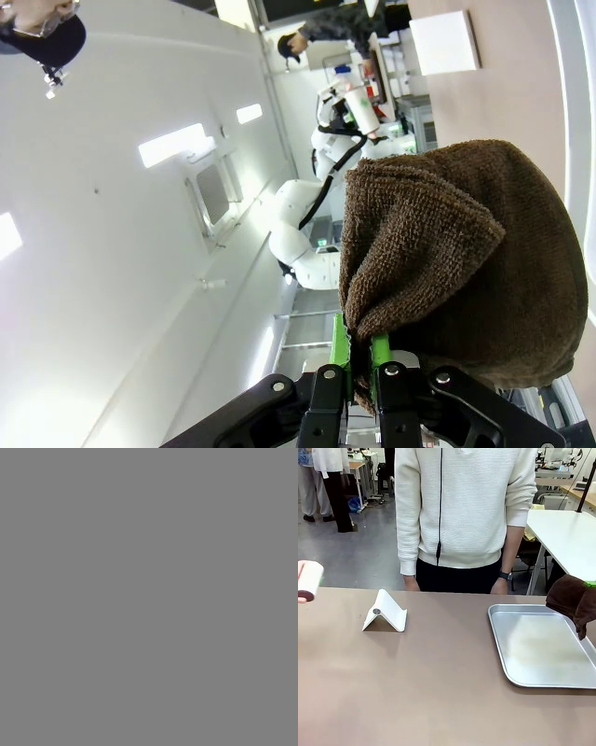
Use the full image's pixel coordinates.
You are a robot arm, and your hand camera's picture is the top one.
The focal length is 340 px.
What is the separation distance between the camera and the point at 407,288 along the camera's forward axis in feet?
0.391

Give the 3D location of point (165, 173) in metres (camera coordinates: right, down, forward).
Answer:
(-1.033, -0.488, 2.590)

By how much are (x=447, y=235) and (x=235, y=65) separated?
16.476 ft

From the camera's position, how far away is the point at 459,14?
0.430 meters

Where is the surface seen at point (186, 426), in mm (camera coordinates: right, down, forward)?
(-791, 1415, 2146)

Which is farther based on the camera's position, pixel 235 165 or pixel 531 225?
pixel 235 165

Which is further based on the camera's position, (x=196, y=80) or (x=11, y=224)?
(x=196, y=80)

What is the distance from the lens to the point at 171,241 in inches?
99.88

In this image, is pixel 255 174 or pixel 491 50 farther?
pixel 255 174

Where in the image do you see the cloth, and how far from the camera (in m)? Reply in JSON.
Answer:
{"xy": [456, 271], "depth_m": 0.110}

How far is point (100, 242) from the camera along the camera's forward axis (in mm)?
1831

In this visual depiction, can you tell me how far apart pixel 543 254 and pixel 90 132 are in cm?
231.5

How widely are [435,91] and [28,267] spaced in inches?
72.61

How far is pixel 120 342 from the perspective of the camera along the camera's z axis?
1.824m

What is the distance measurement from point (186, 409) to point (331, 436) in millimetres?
2595

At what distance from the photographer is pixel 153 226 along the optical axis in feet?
7.757

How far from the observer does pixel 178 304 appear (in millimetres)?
2459

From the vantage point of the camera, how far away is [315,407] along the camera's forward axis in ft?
0.295
